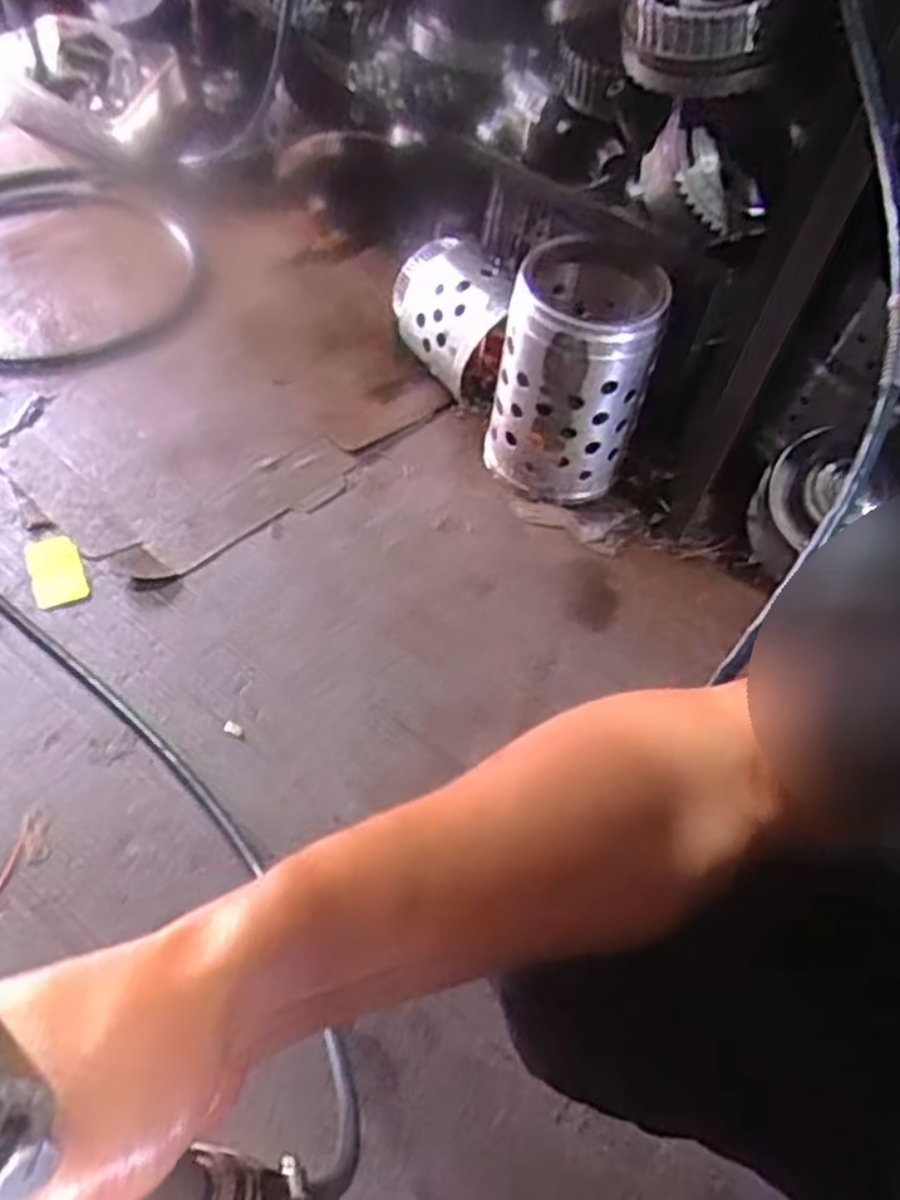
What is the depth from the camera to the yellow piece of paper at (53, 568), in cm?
96.8
